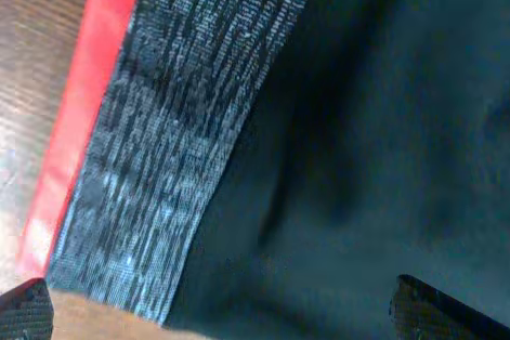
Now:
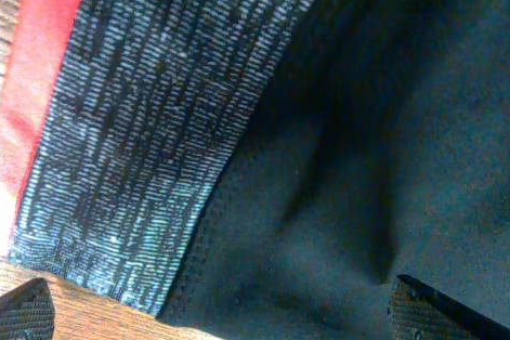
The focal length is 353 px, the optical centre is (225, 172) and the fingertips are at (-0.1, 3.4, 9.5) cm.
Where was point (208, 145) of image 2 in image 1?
[197, 183]
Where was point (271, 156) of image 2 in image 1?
[244, 190]
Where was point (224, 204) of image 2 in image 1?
[211, 229]
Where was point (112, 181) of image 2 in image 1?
[127, 215]
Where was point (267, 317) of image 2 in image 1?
[253, 321]
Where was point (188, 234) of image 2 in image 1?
[185, 253]
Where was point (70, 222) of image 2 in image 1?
[95, 249]
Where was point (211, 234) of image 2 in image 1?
[202, 253]
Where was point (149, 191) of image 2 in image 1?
[155, 220]
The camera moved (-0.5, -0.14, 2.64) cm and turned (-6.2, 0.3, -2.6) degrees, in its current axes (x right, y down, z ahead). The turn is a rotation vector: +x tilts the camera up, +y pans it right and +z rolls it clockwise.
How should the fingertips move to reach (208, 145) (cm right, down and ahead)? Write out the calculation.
In image 1: (197, 183)
Lens distortion: small
Without the rotation = (197, 183) rotated by (6.2, -0.3, 2.6) degrees = (195, 143)
Disparity in x = 195 − 208 = -13 px
Pixels from centre = 195 − 225 = -30 px
Depth = (focal length × move right − pixels from centre × move ahead) / disparity = (353 × (-0.5) − (-30) × 2.64) / (-13) = (-176.5 − (-79.2)) / (-13) = -97.3 / (-13) = 7.5 cm
Right of the camera = (x − centre x) × depth / focal length = (208 − 225) × 7.5 / 353 = -0.4 cm
Down from the camera = (y − centre y) × depth / focal length = (145 − 172) × 7.5 / 353 = -0.6 cm
From the fingertips = (right, down, depth) − fingertips = (-0.4, -0.6, 7.5) − (-0.1, 3.4, 9.5) = (-0.3, -4.0, -2.0) cm
If I closed now, would that point be between the fingertips? no
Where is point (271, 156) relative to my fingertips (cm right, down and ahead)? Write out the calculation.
In image 1: (244, 190)
Lens distortion: small
Without the rotation = (244, 190) rotated by (6.2, -0.3, 2.6) degrees = (242, 153)
Disparity in x = 242 − 271 = -29 px
Pixels from centre = 242 − 225 = 17 px
Depth = (focal length × move right − pixels from centre × move ahead) / disparity = (353 × (-0.5) − 17 × 2.64) / (-29) = (-176.5 − 44.88) / (-29) = -221.38 / (-29) = 7.6 cm
Right of the camera = (x − centre x) × depth / focal length = (271 − 225) × 7.6 / 353 = 1.0 cm
Down from the camera = (y − centre y) × depth / focal length = (156 − 172) × 7.6 / 353 = -0.3 cm
From the fingertips = (right, down, depth) − fingertips = (1.0, -0.3, 7.6) − (-0.1, 3.4, 9.5) = (1.1, -3.7, -1.9) cm
If I closed now, would that point be between the fingertips? no
